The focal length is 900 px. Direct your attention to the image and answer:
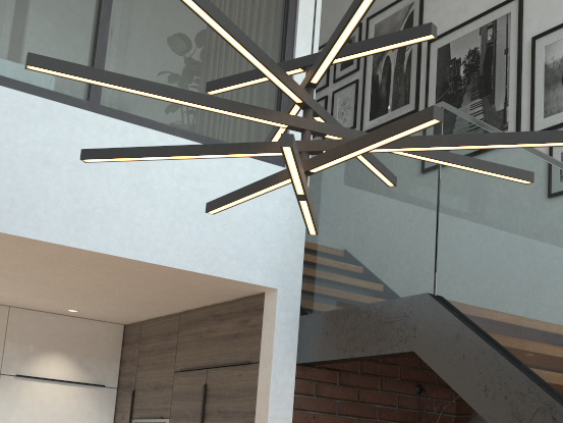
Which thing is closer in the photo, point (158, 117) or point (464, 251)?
point (464, 251)

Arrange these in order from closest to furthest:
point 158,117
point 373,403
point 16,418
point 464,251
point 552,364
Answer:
point 552,364, point 464,251, point 158,117, point 373,403, point 16,418

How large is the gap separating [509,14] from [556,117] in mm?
900

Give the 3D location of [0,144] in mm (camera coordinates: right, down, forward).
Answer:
(-1320, -313, 4267)

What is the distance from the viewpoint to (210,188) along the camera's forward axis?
4.85 meters

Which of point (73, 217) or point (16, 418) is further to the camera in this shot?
point (16, 418)

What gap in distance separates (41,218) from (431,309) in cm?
188

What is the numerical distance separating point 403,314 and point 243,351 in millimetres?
1212

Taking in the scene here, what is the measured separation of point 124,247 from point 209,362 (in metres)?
1.24

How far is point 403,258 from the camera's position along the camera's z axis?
4431mm

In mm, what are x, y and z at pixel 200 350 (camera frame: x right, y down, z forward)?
(-508, 863, 5575)

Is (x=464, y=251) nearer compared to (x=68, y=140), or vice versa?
(x=464, y=251)

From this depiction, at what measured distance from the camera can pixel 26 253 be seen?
4566 millimetres

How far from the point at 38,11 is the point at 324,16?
147 inches

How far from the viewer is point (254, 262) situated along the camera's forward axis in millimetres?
4912

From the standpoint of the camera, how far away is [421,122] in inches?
64.3

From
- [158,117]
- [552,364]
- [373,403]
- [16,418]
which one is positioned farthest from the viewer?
[16,418]

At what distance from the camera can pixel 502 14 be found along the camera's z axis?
19.5 feet

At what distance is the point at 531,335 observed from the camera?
11.9ft

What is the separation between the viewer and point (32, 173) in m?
4.32

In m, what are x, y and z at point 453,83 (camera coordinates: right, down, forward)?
(1.16, -0.86, 6.20)

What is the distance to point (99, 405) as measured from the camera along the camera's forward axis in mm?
6415

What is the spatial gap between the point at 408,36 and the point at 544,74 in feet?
12.8
